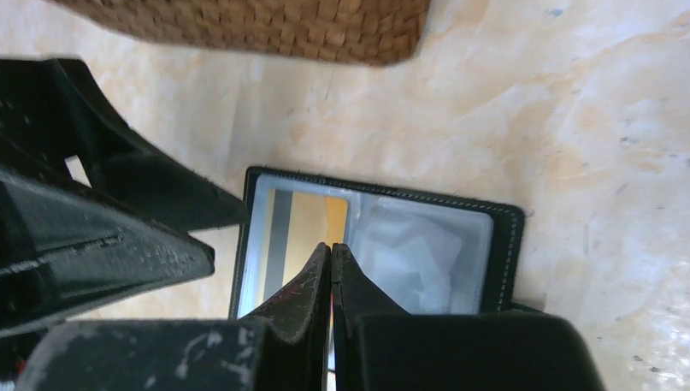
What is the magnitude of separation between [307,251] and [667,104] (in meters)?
0.167

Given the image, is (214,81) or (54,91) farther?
(214,81)

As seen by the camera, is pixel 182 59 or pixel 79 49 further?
pixel 79 49

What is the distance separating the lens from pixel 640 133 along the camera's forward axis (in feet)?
0.454

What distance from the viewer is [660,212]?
134 millimetres

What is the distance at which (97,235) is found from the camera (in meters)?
0.138

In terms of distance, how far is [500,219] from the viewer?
159 mm

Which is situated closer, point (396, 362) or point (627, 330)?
point (396, 362)

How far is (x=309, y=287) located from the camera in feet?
0.312

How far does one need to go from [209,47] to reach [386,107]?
0.470 feet

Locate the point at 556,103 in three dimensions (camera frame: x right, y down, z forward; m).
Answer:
(0.088, -0.038, 0.153)

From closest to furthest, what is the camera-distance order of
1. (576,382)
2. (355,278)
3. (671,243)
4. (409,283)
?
(576,382), (355,278), (671,243), (409,283)

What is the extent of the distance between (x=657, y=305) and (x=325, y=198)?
5.79 inches

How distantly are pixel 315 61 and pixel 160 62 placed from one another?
6.11 inches

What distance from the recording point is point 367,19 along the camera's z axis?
0.148 metres

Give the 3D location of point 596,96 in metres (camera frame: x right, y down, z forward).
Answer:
(0.100, -0.039, 0.146)

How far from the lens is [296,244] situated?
0.207 metres

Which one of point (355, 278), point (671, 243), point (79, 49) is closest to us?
point (355, 278)

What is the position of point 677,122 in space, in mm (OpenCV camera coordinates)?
(121, -26, 133)

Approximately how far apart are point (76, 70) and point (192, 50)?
102 millimetres

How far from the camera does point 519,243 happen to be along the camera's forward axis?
0.156m

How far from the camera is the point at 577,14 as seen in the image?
5.93 inches

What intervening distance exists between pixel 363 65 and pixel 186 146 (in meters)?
0.151
